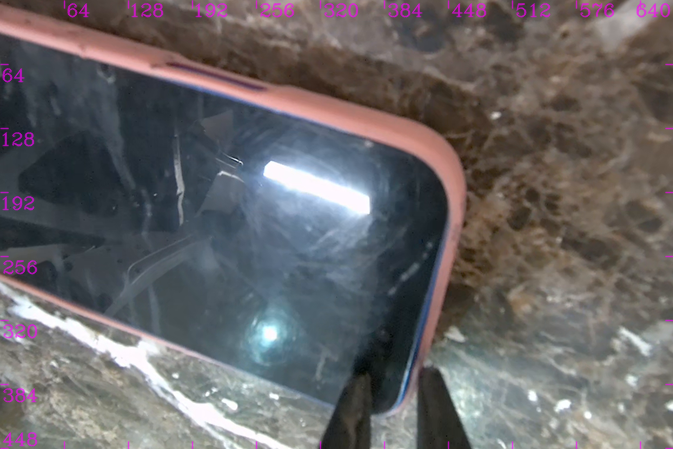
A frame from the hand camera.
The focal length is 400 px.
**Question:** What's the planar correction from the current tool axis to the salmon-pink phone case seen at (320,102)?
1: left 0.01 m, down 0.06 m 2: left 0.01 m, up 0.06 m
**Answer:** 2: left 0.01 m, up 0.06 m

